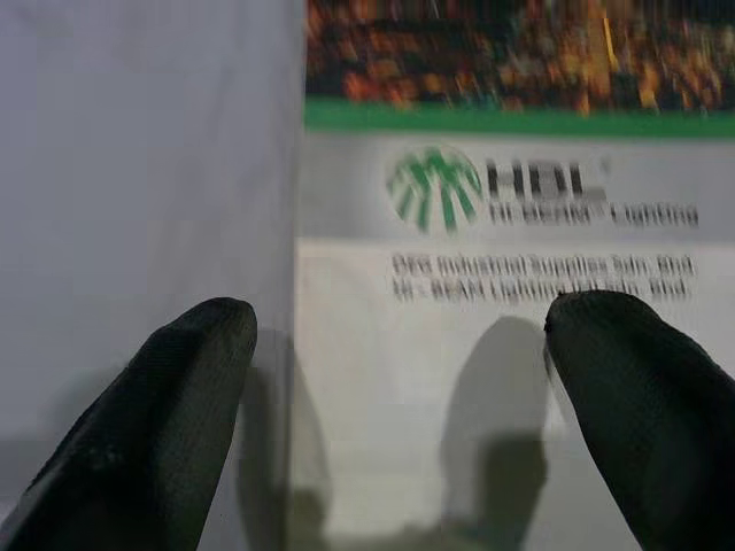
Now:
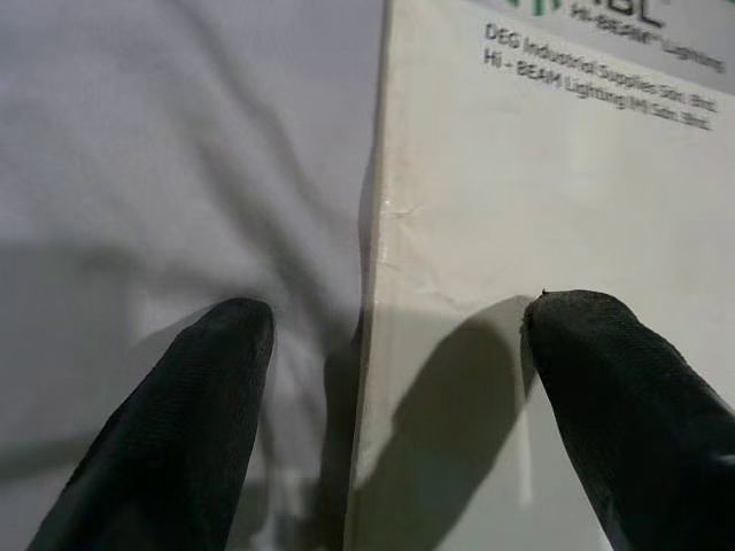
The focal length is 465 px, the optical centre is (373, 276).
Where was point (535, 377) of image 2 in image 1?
on the gripper
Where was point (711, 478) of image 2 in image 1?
on the gripper
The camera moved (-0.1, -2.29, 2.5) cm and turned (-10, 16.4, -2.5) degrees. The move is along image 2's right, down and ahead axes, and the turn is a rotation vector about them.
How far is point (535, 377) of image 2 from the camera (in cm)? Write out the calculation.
Same point in image 1: it moves with the camera, so can't triangulate
Depth ≈ 11.0 cm
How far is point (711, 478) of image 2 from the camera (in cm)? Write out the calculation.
Same point in image 1: it moves with the camera, so can't triangulate
Depth ≈ 5.4 cm
